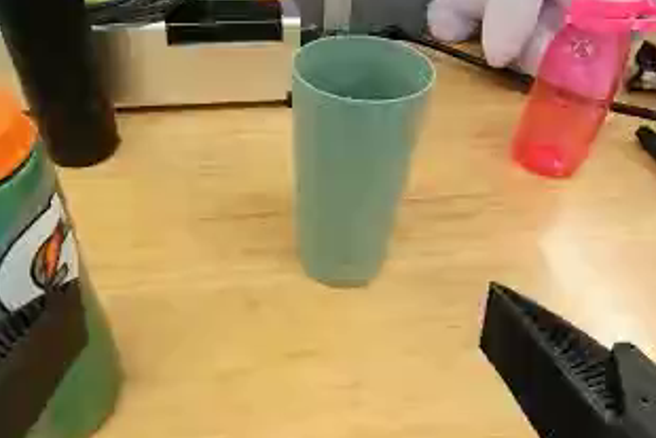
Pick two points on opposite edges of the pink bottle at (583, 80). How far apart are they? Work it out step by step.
True span ≈ 7.2 cm
Edge pixels: (542, 55), (614, 99)
Span in the image = √((614 − 542)² + (99 − 55)²) = 84 px
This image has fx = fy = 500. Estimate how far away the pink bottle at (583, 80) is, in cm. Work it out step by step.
Depth = focal length × true span ÷ span in the image = 500 × 7.2 ÷ 84 = 42.9 cm
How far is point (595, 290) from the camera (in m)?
0.389
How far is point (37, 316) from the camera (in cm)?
15.1
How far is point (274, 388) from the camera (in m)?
0.325
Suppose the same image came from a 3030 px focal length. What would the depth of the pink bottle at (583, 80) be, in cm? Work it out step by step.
Depth = focal length × true span ÷ span in the image = 3030 × 7.2 ÷ 84 = 259.7 cm
